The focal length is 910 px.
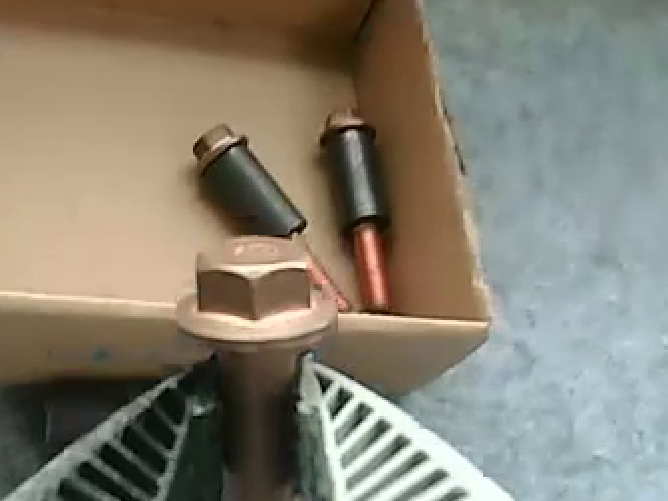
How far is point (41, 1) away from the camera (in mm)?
317

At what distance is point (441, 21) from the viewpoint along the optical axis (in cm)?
39.2

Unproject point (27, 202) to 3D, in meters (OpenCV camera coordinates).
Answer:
(-0.096, -0.015, 0.281)

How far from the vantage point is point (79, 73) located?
0.310 meters

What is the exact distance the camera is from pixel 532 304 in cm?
33.5

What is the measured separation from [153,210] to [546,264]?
14.9 centimetres

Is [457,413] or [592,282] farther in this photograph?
[592,282]

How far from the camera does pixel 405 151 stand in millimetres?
312

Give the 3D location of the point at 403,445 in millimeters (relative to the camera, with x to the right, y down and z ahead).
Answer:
(8, 23, 107)

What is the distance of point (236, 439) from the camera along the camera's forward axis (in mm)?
119

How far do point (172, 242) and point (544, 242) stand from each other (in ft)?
0.477

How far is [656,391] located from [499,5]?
0.596 ft

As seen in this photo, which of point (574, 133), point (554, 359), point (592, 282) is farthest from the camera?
point (574, 133)

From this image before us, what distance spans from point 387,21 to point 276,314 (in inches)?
9.53

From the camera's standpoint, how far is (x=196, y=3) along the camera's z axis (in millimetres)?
331

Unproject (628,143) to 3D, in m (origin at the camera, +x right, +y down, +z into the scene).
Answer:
(0.126, -0.046, 0.396)

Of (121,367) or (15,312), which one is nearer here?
(15,312)

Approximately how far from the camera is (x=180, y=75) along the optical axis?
1.067ft

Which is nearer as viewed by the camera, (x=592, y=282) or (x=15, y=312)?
(x=15, y=312)

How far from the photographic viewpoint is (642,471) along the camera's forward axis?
31.6 centimetres

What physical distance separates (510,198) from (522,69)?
7.0 centimetres

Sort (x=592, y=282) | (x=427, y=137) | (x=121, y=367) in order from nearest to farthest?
(x=121, y=367)
(x=427, y=137)
(x=592, y=282)

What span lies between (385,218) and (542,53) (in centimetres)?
14.1
